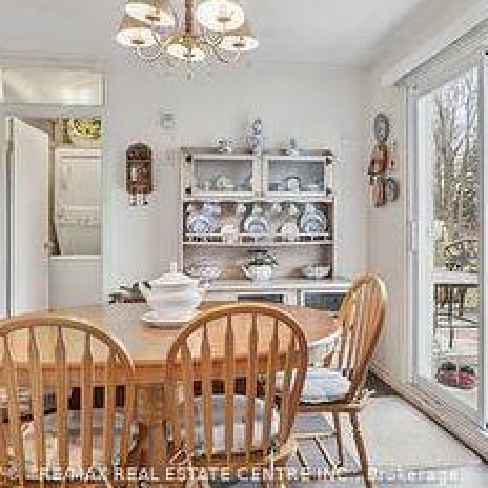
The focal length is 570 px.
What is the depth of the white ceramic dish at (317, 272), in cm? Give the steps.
Edges: (299, 269), (331, 269)
Physical size: about 25.5 cm
Size in pixels = 331 - 299 = 32 px
Depth = focal length * physical size / size in pixels = 570 * 25.5 / 32 = 454.2 cm
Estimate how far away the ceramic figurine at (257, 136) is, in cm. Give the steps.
Edges: (255, 118), (257, 154)
Physical size: about 29.3 cm
Size in pixels = sqrt((257 - 255)^2 + (154 - 118)^2) = 36 px
Depth = focal length * physical size / size in pixels = 570 * 29.3 / 36 = 463.9 cm
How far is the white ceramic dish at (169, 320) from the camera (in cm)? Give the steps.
Edges: (142, 316), (196, 316)
Physical size: about 22.3 cm
Size in pixels = 196 - 142 = 54 px
Depth = focal length * physical size / size in pixels = 570 * 22.3 / 54 = 235.4 cm
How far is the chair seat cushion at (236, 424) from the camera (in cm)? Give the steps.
Edges: (193, 424), (279, 424)
Physical size: about 28.2 cm
Size in pixels = 279 - 193 = 86 px
Depth = focal length * physical size / size in pixels = 570 * 28.2 / 86 = 186.9 cm
